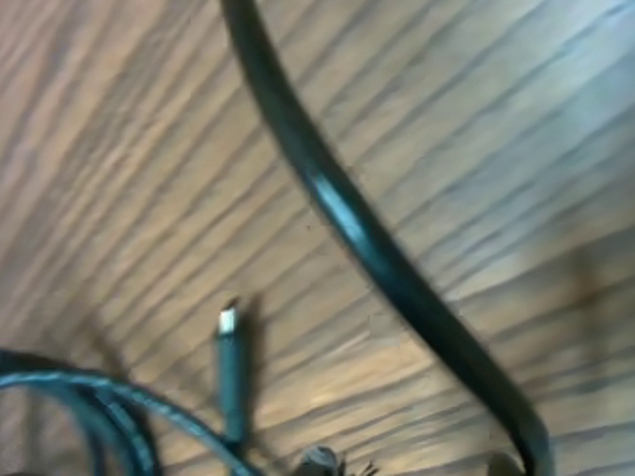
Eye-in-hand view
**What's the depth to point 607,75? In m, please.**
I'd estimate 0.103 m.

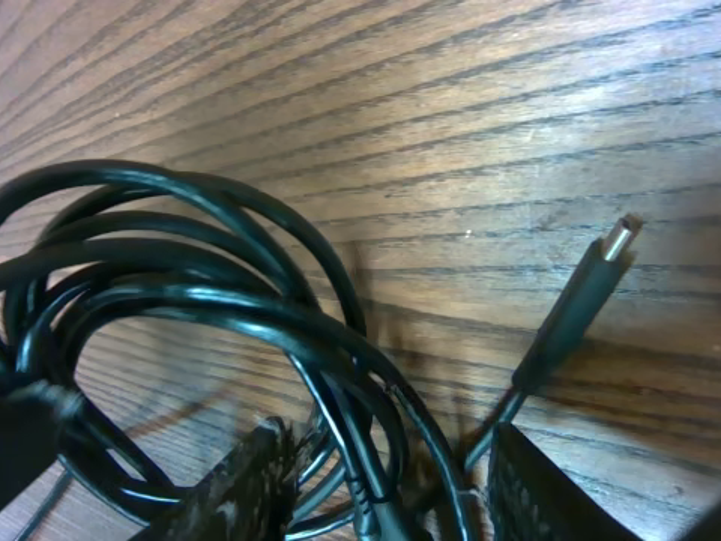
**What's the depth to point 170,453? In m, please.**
I'd estimate 0.187 m.

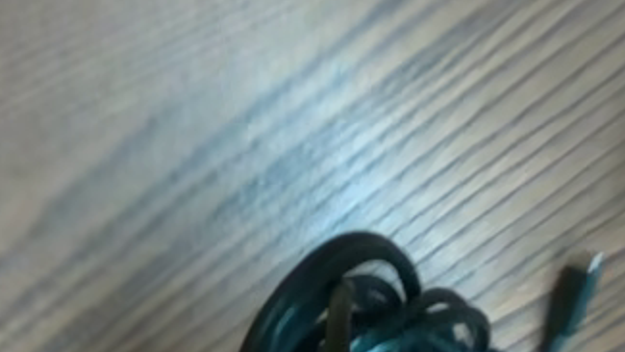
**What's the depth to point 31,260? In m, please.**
I'd estimate 0.212 m.

